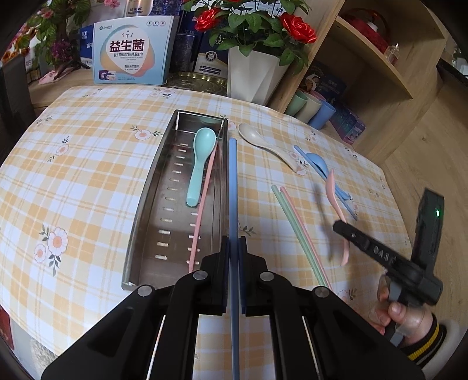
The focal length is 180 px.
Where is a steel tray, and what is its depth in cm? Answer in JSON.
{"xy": [140, 204], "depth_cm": 17.1}
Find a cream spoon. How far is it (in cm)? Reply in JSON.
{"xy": [266, 146], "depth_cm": 35.0}
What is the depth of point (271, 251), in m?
0.23
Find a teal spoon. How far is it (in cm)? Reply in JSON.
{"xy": [200, 164], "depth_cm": 25.6}
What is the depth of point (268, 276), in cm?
8.0
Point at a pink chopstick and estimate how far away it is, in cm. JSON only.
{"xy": [202, 204], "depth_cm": 23.7}
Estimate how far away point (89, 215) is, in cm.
17.8
